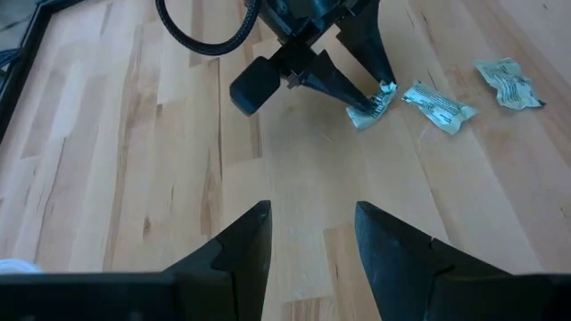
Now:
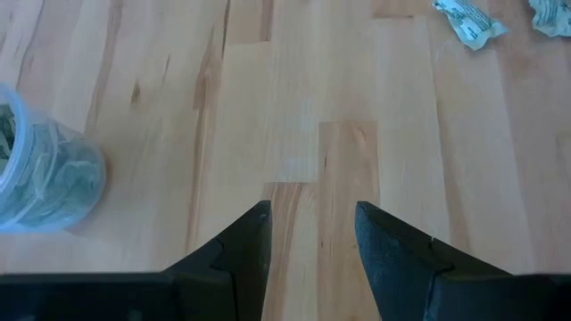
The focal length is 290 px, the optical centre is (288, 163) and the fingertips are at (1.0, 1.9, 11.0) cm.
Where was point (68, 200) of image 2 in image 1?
out of view
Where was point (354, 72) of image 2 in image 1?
[345, 174]
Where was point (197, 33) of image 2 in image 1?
[196, 161]
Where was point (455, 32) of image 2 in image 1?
[429, 119]
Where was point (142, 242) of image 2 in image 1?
out of view
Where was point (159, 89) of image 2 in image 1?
[168, 219]
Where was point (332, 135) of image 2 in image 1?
[338, 240]
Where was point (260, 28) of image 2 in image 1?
[251, 147]
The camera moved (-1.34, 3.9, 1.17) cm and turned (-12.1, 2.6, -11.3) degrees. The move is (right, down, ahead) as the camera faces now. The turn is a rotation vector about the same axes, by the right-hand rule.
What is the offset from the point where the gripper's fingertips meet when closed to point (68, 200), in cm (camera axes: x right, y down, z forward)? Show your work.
In image 1: out of view, so can't triangulate
Estimated depth ~ 21.3 cm
Right of the camera ~ -16.4 cm
Down from the camera ~ 2.8 cm
Offset = (right, down, depth) - fingertips = (-16.4, 2.8, 21.3) - (1.0, 1.9, 11.0) = (-17.4, 0.9, 10.3) cm
Between the fingers? no
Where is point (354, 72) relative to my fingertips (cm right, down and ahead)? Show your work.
In image 1: (345, 174)
Lens distortion: small
With the camera's turn undone = (345, 174) rotated by (12.1, -2.6, 11.3) degrees = (335, 123)
Parallax in y = 123 - 72 = 51 px
Pixels from centre = 123 - 163 = -40 px
Depth = (focal length * move down - pixels from centre * move ahead) / parallax = (290 * 3.9 - (-40) * 1.17) / 51 = (1131 - (-46.8)) / 51 = 1177.8 / 51 = 23.1 cm
Right of the camera = (x - centre x) * depth / focal length = (354 - 288) * 23.1 / 290 = 5.3 cm
Down from the camera = (y - centre y) * depth / focal length = (72 - 163) * 23.1 / 290 = -7.2 cm
Offset = (right, down, depth) - fingertips = (5.3, -7.2, 23.1) - (1.0, 1.9, 11.0) = (4.3, -9.1, 12.1) cm
Between the fingers? no
